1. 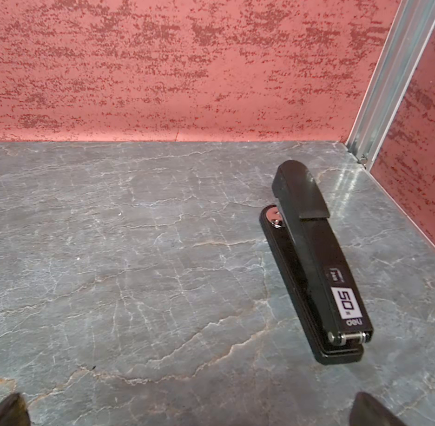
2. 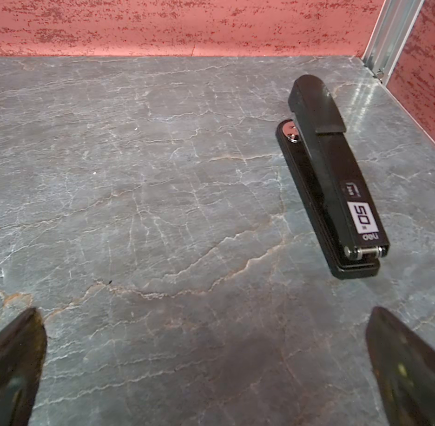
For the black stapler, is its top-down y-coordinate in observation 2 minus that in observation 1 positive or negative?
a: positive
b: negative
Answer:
b
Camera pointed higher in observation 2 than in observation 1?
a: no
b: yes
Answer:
a
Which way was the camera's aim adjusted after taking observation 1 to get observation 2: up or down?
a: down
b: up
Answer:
a
